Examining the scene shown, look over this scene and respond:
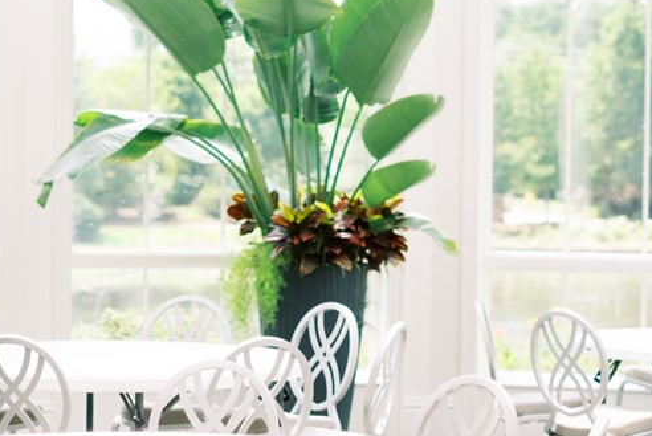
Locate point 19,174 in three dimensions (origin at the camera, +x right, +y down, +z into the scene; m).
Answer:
(-1.41, -0.20, 6.42)

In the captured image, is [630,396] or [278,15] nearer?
[278,15]

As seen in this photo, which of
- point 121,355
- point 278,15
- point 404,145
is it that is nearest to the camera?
point 121,355

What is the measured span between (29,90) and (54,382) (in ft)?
6.76

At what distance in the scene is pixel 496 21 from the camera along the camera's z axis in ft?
23.4

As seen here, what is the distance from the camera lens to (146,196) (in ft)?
22.3

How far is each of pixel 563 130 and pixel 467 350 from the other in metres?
1.20

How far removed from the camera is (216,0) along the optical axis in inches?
239

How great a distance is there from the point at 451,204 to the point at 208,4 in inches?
68.2

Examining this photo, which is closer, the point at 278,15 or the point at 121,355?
the point at 121,355

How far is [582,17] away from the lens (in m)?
7.12

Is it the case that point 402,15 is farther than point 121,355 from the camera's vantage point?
Yes

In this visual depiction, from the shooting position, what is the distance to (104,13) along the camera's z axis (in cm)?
670

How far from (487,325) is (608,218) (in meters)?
1.51

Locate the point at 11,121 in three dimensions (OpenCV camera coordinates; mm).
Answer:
(-1440, -443, 6405)

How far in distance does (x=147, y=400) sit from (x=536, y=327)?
1.62 m

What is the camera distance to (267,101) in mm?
6247

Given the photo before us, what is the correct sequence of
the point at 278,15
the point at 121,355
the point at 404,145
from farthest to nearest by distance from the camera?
the point at 404,145 > the point at 278,15 > the point at 121,355

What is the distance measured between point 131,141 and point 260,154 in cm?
97

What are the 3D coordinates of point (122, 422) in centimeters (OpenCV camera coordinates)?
(-76, 76, 527)

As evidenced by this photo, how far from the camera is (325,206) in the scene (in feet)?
20.0

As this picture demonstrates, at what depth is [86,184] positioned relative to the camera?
6.68 meters

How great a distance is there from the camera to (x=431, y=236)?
6454 millimetres
